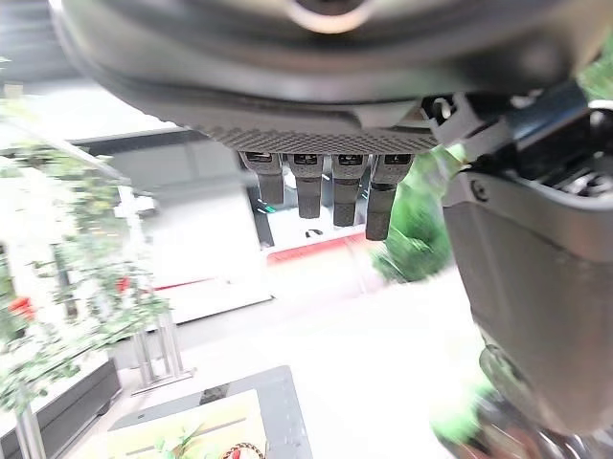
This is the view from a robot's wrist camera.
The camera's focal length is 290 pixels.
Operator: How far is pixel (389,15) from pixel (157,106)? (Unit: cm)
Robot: 4.9 cm.
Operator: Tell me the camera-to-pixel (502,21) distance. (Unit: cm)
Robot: 4.5 cm.
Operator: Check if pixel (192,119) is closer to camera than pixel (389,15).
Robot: No.
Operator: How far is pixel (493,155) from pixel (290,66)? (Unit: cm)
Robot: 5.1 cm.
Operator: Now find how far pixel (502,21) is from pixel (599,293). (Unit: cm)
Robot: 6.2 cm.
